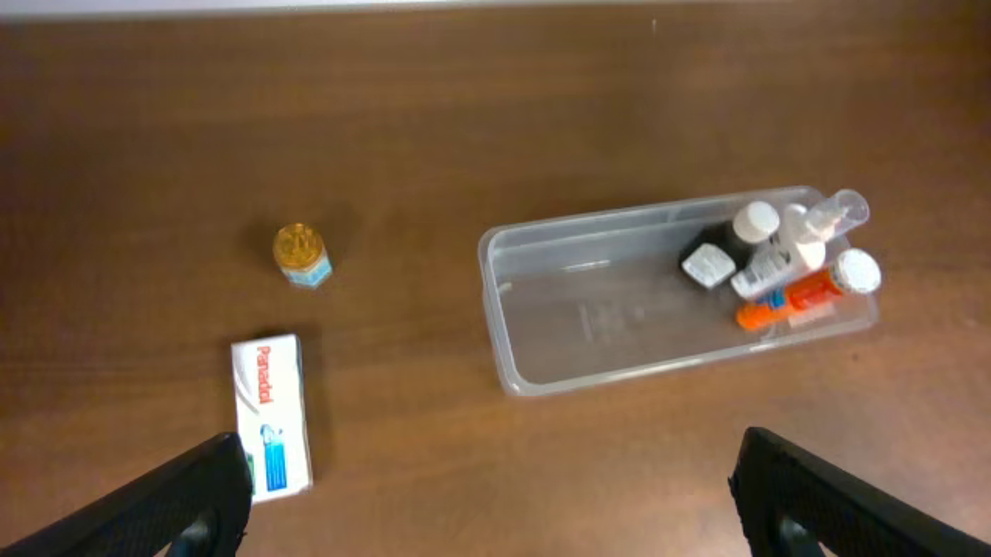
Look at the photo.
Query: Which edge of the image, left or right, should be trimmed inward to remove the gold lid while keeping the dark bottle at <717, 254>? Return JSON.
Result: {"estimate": "left"}
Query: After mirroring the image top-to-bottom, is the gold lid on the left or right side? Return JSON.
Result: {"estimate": "left"}
